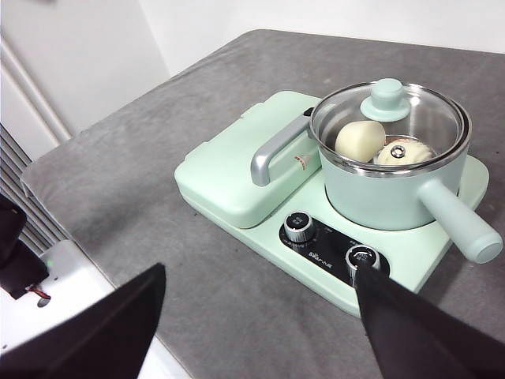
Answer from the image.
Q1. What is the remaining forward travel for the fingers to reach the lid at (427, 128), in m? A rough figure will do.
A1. The lid at (427, 128) is 0.29 m ahead.

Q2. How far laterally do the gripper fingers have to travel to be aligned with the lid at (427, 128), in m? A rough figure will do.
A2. About 0.19 m to the right.

